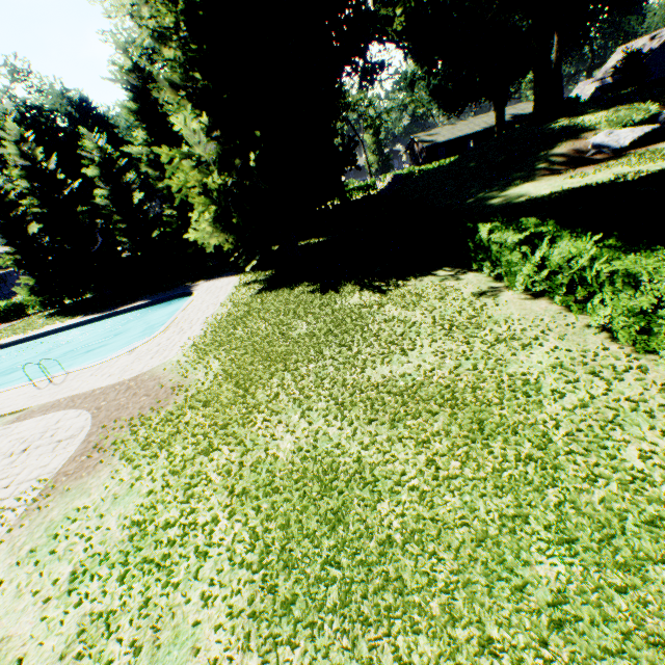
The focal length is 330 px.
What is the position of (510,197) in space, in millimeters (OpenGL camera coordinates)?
(10292, 7771, -19203)

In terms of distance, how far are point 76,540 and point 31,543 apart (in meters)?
1.11

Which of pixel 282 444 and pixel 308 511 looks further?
pixel 282 444

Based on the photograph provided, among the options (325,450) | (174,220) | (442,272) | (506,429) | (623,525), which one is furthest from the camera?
(174,220)

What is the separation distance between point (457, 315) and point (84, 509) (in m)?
9.71

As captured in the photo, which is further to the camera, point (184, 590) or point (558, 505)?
point (184, 590)

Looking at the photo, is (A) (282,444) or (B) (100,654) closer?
(B) (100,654)

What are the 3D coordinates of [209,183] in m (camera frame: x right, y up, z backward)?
(-5.54, 6.71, -14.96)

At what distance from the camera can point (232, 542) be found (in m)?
4.93

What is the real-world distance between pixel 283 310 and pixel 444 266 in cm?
679

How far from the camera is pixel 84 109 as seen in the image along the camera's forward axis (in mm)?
40125

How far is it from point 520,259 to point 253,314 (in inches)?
397

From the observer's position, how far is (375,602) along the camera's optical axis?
3.81 meters

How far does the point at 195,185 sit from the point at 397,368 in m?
17.4

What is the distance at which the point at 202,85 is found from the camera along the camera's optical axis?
60.7ft

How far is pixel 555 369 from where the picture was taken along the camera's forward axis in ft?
20.9

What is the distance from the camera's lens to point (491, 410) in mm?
5930

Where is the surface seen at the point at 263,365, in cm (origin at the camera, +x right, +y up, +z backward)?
(-203, -96, -976)

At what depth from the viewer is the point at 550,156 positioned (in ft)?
74.2

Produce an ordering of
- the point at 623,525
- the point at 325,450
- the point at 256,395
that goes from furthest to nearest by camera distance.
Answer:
the point at 256,395 → the point at 325,450 → the point at 623,525

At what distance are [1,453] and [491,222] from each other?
53.0 ft

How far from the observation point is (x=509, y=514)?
4.21 meters

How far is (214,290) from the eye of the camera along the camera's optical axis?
68.3ft
